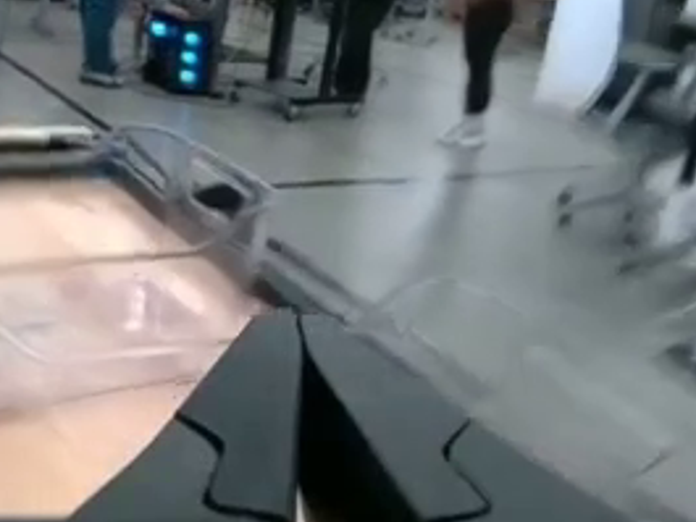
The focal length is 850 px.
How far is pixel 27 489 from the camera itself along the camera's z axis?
370 millimetres

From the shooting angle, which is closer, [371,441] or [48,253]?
[371,441]

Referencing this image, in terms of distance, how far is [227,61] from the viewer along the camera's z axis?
5.211m

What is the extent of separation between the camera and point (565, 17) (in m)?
5.339

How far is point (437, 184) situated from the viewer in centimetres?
451.0

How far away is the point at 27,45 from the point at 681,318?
3.793 metres

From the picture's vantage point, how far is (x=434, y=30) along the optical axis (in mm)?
6473

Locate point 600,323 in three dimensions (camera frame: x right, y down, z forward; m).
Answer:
(0.887, 0.219, 3.250)

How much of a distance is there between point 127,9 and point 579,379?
305.2cm

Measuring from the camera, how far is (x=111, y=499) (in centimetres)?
6.0

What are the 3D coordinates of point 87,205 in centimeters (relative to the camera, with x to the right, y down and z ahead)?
(-22.7, -4.8, 72.1)

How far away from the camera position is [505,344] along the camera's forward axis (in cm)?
291.2

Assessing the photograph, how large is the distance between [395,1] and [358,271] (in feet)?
7.405

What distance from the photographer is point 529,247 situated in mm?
3902

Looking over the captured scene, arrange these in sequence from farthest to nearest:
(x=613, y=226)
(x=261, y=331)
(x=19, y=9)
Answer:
(x=19, y=9) → (x=613, y=226) → (x=261, y=331)

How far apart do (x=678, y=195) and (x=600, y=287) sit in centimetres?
62.0

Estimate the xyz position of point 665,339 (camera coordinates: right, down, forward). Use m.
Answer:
(1.100, 0.270, 3.225)

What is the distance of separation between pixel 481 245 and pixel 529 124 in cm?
220.2

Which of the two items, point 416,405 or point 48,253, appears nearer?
point 416,405

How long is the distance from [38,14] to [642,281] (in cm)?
382.3

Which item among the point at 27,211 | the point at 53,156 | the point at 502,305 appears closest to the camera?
the point at 27,211

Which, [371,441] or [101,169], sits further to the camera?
[101,169]

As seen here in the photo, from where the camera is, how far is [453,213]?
4136 millimetres
